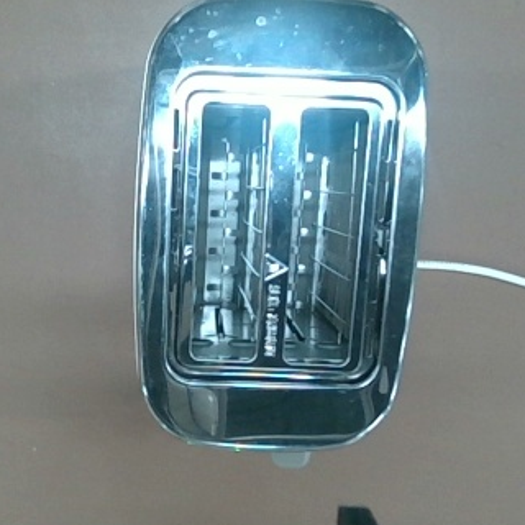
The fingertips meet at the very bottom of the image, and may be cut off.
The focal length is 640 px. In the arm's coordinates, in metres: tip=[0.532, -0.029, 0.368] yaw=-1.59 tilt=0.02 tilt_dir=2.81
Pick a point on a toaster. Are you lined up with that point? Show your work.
Toaster: at (278, 281)
Spot straight below the gripper: (177, 348)
Error right in the picture ≈ 0.055 m
Error up in the picture ≈ 0.038 m
Picture right, in the arm's axes = (cos(yaw), sin(yaw)) = (cos(-1.59), sin(-1.59)) = (-0.019, -1.000)
Picture up, in the arm's axes = (-sin(yaw), cos(yaw)) = (1.000, -0.019)
Move = error right × picture right + error up × picture up = 0.055 × (-0.019, -1.000) + 0.038 × (1.000, -0.019) = (0.037, -0.056) m
Target = tip + move = (0.532, -0.029) + (0.037, -0.056) = (0.569, -0.085) m
Length of the move = √(0.037² + (-0.056)²) = 0.067 m
Lined up (within 0.02 m)? 0.067 ≥ 0.02, so no
